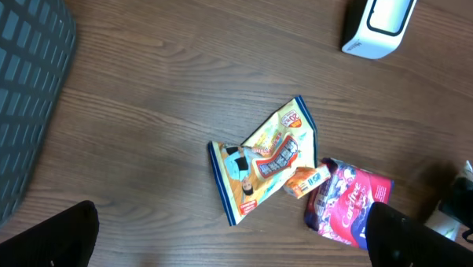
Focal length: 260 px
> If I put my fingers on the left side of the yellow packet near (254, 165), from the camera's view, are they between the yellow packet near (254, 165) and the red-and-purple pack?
no
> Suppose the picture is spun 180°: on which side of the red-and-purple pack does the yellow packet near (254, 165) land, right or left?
right
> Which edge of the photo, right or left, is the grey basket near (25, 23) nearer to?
left
